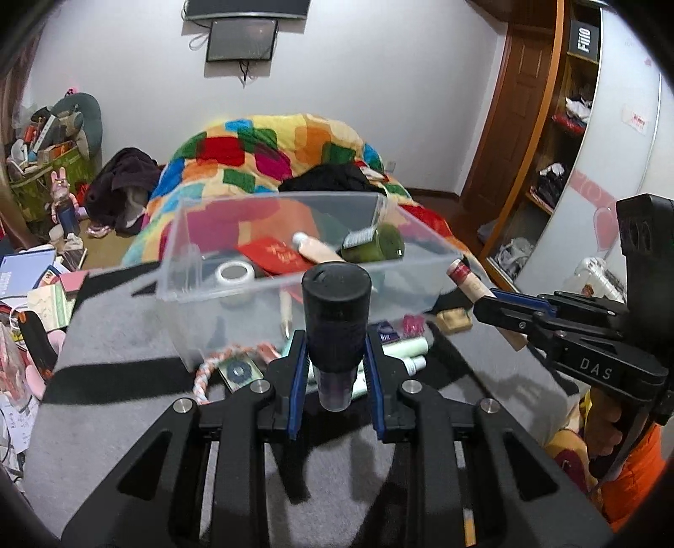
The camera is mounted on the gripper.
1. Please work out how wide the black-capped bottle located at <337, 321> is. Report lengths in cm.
Best guess: 2.4 centimetres.
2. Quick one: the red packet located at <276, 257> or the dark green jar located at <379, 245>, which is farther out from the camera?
The red packet is the more distant one.
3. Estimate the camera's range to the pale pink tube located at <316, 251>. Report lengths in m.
The camera is 0.285 metres from the pale pink tube located at <316, 251>.
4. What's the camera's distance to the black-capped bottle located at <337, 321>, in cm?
Somewhere near 8.9 centimetres.
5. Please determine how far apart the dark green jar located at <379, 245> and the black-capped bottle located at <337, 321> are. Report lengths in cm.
Around 15.3 centimetres, point to point.
